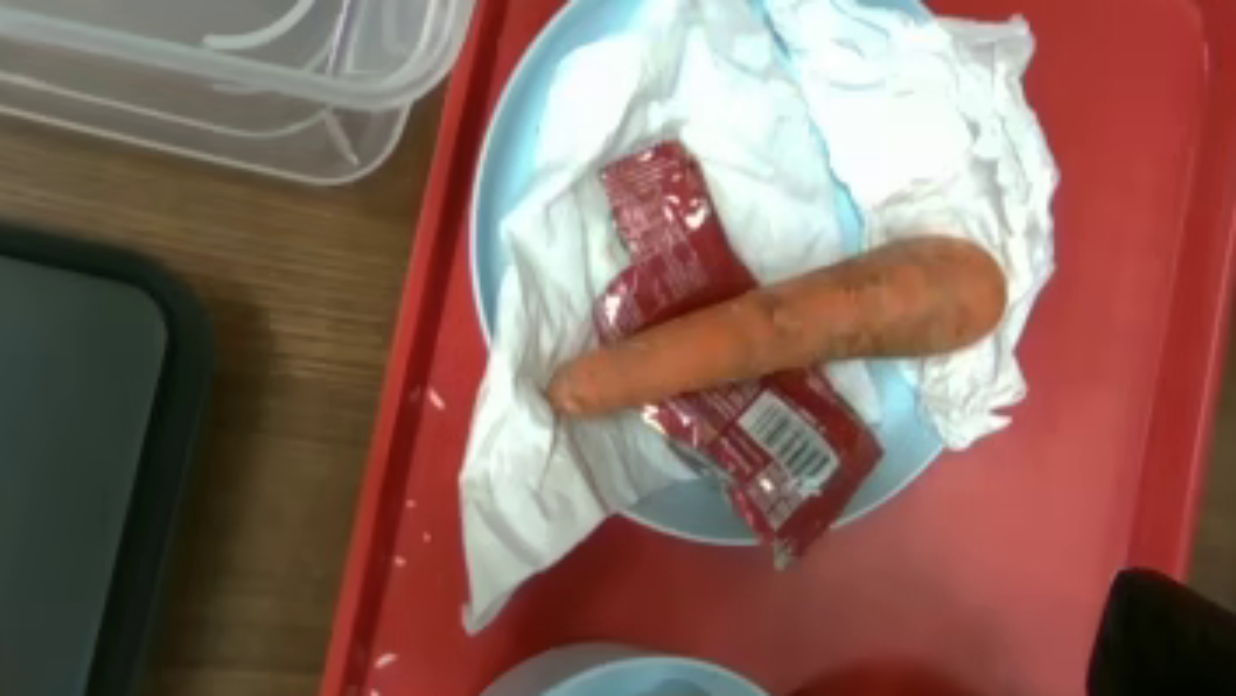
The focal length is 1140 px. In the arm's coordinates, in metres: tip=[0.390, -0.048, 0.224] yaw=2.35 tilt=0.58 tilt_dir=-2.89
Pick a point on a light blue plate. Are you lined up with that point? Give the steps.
Light blue plate: pixel (695, 515)
Spot straight below the gripper: (282, 372)
Gap right in the picture ≈ 0.119 m
Gap up in the picture ≈ -0.043 m
Picture right, in the arm's axes = (cos(yaw), sin(yaw)) = (cos(2.35), sin(2.35)) = (-0.703, 0.711)
Picture up, in the arm's axes = (-sin(yaw), cos(yaw)) = (-0.711, -0.703)
Move = gap right × picture right + gap up × picture up = 0.119 × (-0.703, 0.711) + (-0.043) × (-0.711, -0.703) = (-0.053, 0.115) m
Goal = tip + move = (0.390, -0.048) + (-0.053, 0.115) = (0.337, 0.067) m
Distance to move = √((-0.053)² + 0.115²) = 0.127 m
Lined up (within 0.02 m)? 0.127 ≥ 0.02, so no
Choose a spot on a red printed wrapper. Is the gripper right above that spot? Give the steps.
Red printed wrapper: pixel (779, 435)
Spot straight below the gripper: (282, 372)
Gap right in the picture ≈ 0.145 m
Gap up in the picture ≈ -0.020 m
Picture right, in the arm's axes = (cos(yaw), sin(yaw)) = (cos(2.35), sin(2.35)) = (-0.703, 0.711)
Picture up, in the arm's axes = (-sin(yaw), cos(yaw)) = (-0.711, -0.703)
Move = gap right × picture right + gap up × picture up = 0.145 × (-0.703, 0.711) + (-0.020) × (-0.711, -0.703) = (-0.088, 0.117) m
Goal = tip + move = (0.390, -0.048) + (-0.088, 0.117) = (0.302, 0.069) m
Distance to move = √((-0.088)² + 0.117²) = 0.146 m
Lined up (within 0.02 m)? 0.146 ≥ 0.02, so no
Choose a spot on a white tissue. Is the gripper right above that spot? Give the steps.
White tissue: pixel (887, 89)
Spot straight below the gripper: (282, 372)
Gap right in the picture ≈ 0.180 m
Gap up in the picture ≈ 0.087 m
Picture right, in the arm's axes = (cos(yaw), sin(yaw)) = (cos(2.35), sin(2.35)) = (-0.703, 0.711)
Picture up, in the arm's axes = (-sin(yaw), cos(yaw)) = (-0.711, -0.703)
Move = gap right × picture right + gap up × picture up = 0.180 × (-0.703, 0.711) + 0.087 × (-0.711, -0.703) = (-0.188, 0.067) m
Goal = tip + move = (0.390, -0.048) + (-0.188, 0.067) = (0.202, 0.019) m
Distance to move = √((-0.188)² + 0.067²) = 0.200 m
Lined up (within 0.02 m)? 0.200 ≥ 0.02, so no
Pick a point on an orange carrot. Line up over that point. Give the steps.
Orange carrot: pixel (912, 299)
Spot straight below the gripper: (282, 372)
Gap right in the picture ≈ 0.177 m
Gap up in the picture ≈ 0.022 m
Picture right, in the arm's axes = (cos(yaw), sin(yaw)) = (cos(2.35), sin(2.35)) = (-0.703, 0.711)
Picture up, in the arm's axes = (-sin(yaw), cos(yaw)) = (-0.711, -0.703)
Move = gap right × picture right + gap up × picture up = 0.177 × (-0.703, 0.711) + 0.022 × (-0.711, -0.703) = (-0.140, 0.110) m
Goal = tip + move = (0.390, -0.048) + (-0.140, 0.110) = (0.250, 0.062) m
Distance to move = √((-0.140)² + 0.110²) = 0.178 m
Lined up before the move (within 0.02 m)? 0.178 ≥ 0.02, so no
